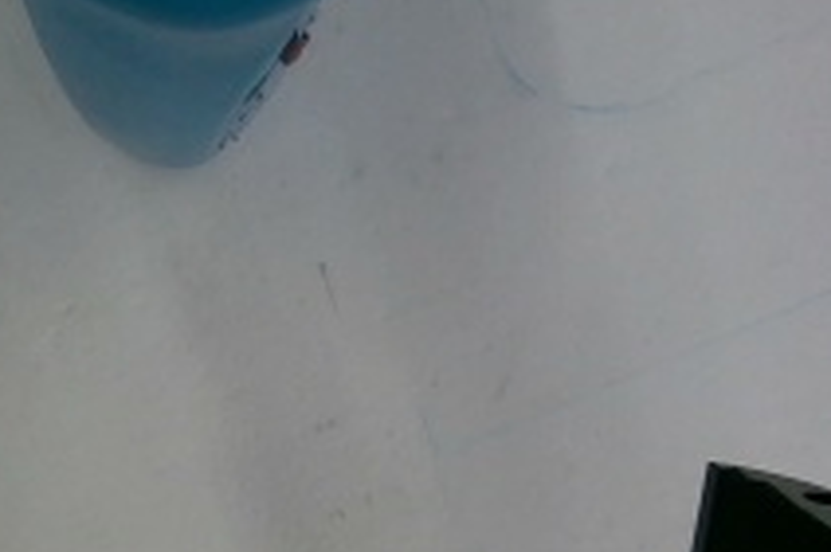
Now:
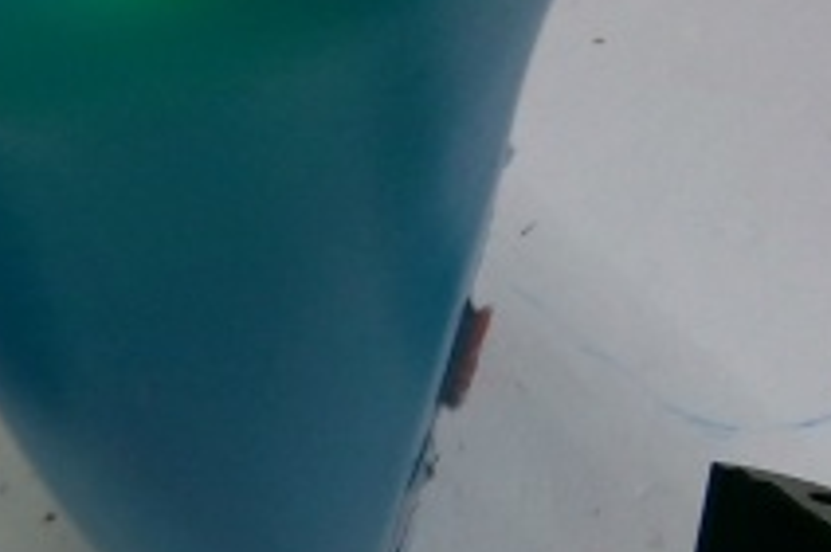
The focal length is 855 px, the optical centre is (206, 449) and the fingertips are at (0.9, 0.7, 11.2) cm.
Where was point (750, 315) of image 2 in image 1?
[600, 3]
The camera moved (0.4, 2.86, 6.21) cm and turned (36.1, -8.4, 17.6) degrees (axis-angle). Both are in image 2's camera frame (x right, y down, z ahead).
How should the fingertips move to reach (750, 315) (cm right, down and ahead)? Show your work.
In image 1: (600, 3)
Lens distortion: small
Corrected for the turn = (600, 3) rotated by (-36.1, 8.4, -17.6) degrees = (627, 454)
Shift in y = 454 - 315 = 139 px
Pixels from centre = 454 - 449 = 5 px
Depth = (focal length * move down - pixels from centre * move ahead) / shift = (855 * 2.86 - 5 * 6.21) / 139 = (2445.3 - 31.05) / 139 = 2414.25 / 139 = 17.4 cm
Right of the camera = (x - centre x) * depth / focal length = (750 - 206) * 17.4 / 855 = 11.1 cm
Down from the camera = (y - centre y) * depth / focal length = (315 - 449) * 17.4 / 855 = -2.7 cm
From the fingertips = (right, down, depth) - fingertips = (11.1, -2.7, 17.4) - (0.9, 0.7, 11.2) = (10.2, -3.4, 6.2) cm
Between the fingers? no
